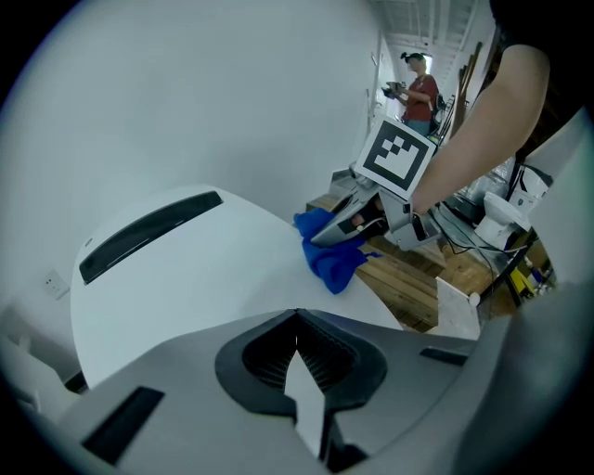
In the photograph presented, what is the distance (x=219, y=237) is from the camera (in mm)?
214

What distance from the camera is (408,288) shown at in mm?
612

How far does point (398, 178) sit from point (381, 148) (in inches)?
1.29

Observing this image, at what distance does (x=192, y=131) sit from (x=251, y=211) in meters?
0.338

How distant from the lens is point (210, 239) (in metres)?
0.205

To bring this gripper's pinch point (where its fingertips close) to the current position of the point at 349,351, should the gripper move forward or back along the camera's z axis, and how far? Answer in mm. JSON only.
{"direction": "back", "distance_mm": 57}

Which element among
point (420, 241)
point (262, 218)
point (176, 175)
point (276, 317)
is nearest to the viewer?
point (276, 317)

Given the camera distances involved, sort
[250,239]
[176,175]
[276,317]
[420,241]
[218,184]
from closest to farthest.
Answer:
[276,317] → [420,241] → [250,239] → [176,175] → [218,184]

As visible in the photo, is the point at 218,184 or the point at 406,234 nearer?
the point at 406,234

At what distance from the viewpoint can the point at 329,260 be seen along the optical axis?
0.193 m

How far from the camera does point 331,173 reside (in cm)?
112.7

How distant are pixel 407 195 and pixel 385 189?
0.023 meters

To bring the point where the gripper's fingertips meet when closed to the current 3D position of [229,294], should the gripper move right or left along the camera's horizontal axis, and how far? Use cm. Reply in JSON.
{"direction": "left", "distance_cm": 8.9}

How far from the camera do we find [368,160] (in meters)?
0.116

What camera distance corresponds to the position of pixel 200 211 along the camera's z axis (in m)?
0.240

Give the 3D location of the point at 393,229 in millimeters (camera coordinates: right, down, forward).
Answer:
(110, -10, 142)

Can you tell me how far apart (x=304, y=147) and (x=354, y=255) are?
0.754 metres

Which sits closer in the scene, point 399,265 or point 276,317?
point 276,317

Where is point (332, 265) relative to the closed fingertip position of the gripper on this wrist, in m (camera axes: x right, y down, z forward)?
(0.041, -0.017, 0.073)

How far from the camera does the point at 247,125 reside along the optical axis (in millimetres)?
424

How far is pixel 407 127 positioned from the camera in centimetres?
9.0

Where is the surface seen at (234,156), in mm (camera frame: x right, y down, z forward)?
(-227, -304, 450)

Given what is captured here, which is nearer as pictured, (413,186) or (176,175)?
(413,186)

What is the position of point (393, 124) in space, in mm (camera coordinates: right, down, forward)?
(90, -106, 93)

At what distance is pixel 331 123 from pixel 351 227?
103.1 cm

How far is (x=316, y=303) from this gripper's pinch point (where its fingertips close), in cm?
7.0

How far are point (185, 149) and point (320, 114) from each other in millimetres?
781
